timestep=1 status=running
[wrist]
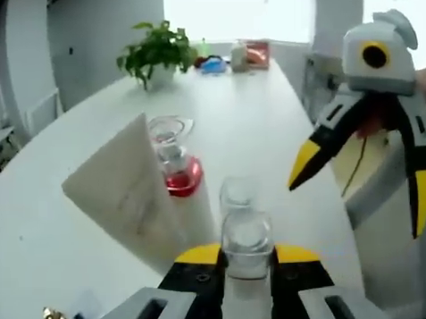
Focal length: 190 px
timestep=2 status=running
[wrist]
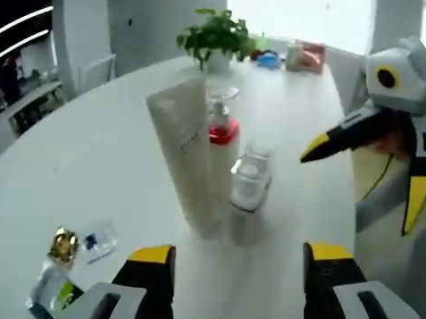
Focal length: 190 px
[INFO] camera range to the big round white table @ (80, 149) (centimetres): 40.7
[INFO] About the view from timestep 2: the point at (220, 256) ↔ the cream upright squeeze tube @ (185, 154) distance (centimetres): 14.1
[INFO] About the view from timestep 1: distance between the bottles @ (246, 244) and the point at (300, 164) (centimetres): 11.0
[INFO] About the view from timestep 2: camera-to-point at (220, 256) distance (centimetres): 21.3
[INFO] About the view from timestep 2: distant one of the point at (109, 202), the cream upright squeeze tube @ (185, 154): point at (109, 202)
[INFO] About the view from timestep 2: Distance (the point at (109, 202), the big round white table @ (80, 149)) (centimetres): 23.1
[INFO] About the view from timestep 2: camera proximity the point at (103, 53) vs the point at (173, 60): point at (173, 60)
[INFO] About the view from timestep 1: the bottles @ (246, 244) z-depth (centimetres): 9.0
